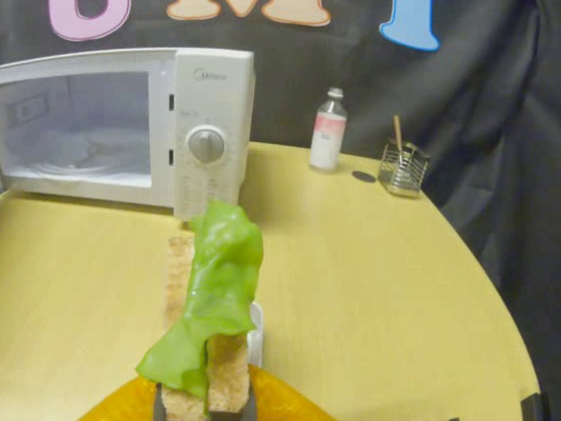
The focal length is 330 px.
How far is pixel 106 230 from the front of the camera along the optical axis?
1.240 feet

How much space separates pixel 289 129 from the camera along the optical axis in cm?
75.6

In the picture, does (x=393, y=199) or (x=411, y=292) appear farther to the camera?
(x=393, y=199)

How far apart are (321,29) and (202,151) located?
1.699ft

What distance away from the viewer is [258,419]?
8.6 centimetres

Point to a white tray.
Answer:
(253,338)

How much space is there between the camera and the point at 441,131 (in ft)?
2.44

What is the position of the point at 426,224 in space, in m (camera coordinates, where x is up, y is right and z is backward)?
(-0.024, 0.280, -0.560)

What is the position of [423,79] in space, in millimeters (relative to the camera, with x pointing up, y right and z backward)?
(361, 373, -669)

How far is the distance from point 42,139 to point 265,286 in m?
0.41

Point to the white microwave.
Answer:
(120,128)

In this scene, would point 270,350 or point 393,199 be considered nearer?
point 270,350

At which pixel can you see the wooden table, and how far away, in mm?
(389, 287), 390 mm

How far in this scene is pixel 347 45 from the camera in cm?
63.5

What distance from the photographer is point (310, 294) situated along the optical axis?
354 millimetres

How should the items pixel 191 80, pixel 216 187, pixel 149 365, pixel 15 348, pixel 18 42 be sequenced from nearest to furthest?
pixel 149 365 → pixel 15 348 → pixel 191 80 → pixel 216 187 → pixel 18 42

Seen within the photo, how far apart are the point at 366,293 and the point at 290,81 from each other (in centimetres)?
55.3

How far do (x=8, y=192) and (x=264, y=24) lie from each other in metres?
0.67

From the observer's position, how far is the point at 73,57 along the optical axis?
0.945ft

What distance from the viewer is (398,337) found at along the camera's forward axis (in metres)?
0.32

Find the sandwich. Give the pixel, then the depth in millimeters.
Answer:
(205, 322), 109 millimeters
